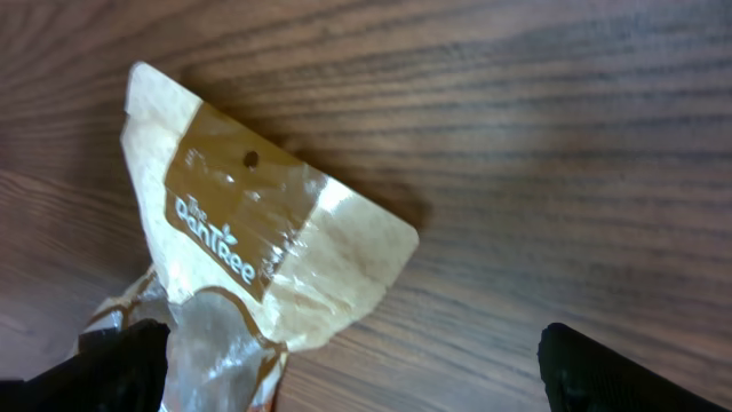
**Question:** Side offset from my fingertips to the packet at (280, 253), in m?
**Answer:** left: 0.035

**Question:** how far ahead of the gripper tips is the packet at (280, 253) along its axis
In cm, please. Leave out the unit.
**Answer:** 6.2

